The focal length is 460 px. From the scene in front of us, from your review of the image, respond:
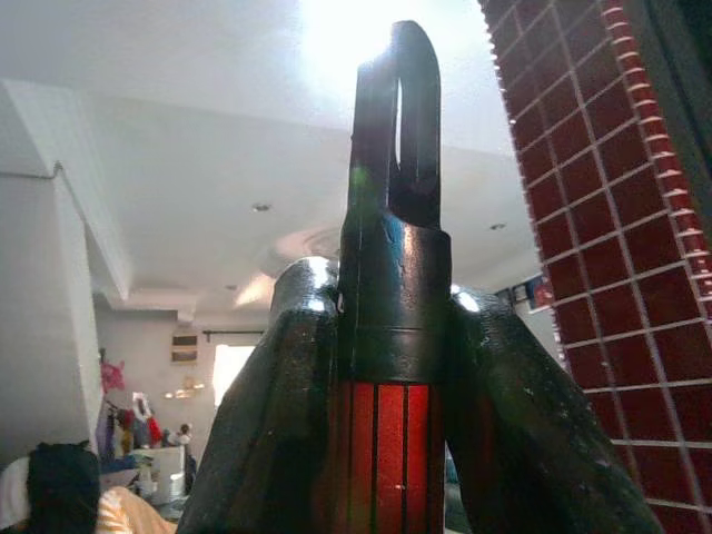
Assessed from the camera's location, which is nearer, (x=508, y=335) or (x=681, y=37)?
(x=508, y=335)

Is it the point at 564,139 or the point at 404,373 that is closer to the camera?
the point at 404,373

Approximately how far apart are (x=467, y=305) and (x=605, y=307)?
43.5 cm

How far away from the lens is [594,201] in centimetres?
46.5

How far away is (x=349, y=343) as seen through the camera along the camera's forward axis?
0.253ft

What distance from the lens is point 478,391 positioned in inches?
2.61

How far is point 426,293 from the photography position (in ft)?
0.255

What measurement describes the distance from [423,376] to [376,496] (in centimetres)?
2.1

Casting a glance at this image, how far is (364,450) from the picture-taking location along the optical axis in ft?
0.248

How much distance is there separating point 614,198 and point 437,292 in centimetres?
44.3

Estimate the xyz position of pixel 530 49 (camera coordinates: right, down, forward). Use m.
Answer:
(0.213, -0.279, 0.567)

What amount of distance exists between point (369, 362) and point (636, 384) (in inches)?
17.05

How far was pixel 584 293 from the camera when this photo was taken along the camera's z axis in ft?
1.552

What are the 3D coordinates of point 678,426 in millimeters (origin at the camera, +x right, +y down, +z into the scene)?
(269, 134, 382)

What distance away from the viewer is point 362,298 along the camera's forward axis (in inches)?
3.03

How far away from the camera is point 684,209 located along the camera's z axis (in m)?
0.389

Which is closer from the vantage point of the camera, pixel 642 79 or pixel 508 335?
pixel 508 335

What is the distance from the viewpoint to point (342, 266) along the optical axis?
81 millimetres

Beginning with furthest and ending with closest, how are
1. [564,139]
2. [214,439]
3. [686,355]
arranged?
[564,139], [686,355], [214,439]

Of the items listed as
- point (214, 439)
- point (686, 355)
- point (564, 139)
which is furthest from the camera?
point (564, 139)

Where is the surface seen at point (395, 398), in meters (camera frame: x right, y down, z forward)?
(0.006, 0.022, 0.076)

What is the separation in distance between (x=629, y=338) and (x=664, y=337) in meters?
0.034

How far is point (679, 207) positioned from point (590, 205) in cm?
8.9
